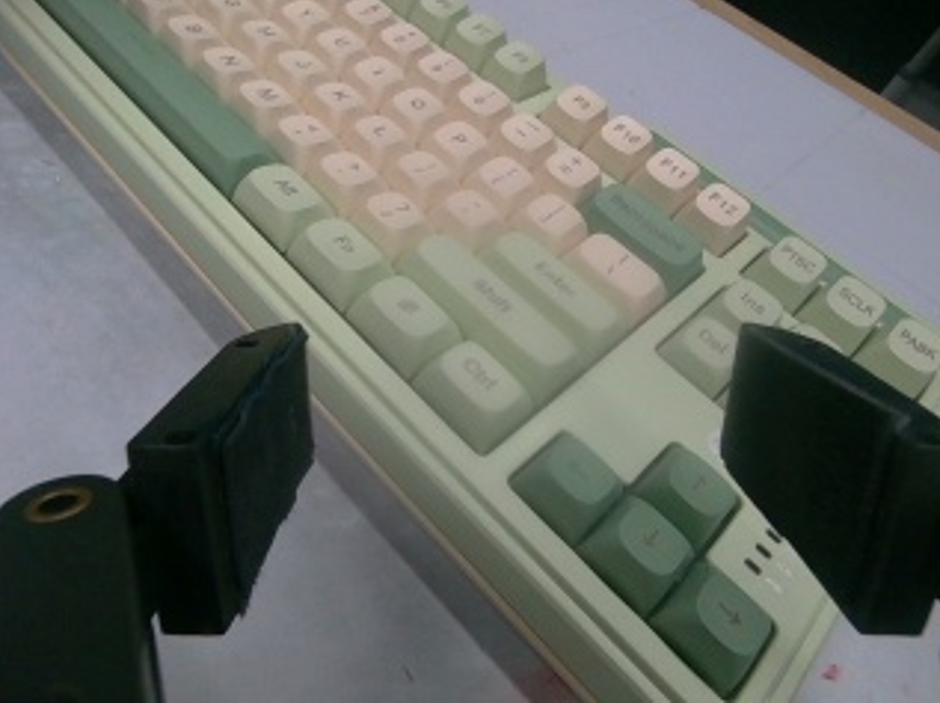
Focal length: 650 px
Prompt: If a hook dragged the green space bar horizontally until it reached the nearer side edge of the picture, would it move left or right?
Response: Left

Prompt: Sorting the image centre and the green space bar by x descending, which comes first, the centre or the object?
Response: The centre

